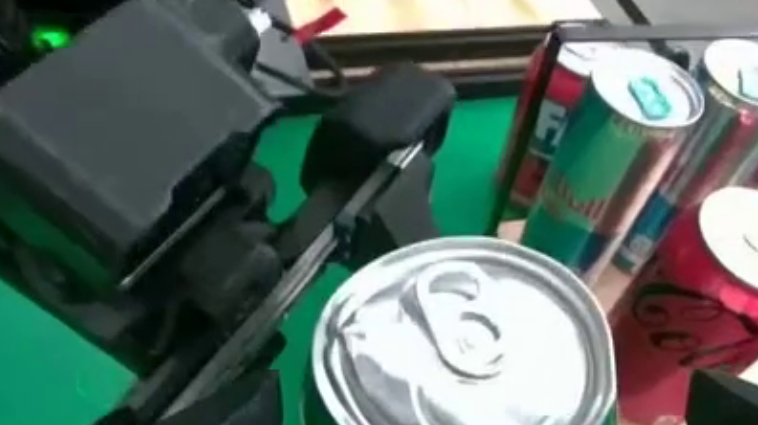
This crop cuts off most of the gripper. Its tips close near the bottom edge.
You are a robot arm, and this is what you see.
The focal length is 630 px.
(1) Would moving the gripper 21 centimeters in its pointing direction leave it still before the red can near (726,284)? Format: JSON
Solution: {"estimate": false}
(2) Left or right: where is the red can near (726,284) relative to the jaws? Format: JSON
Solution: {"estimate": "right"}
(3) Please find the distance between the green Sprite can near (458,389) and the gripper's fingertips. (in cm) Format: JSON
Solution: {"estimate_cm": 1.1}
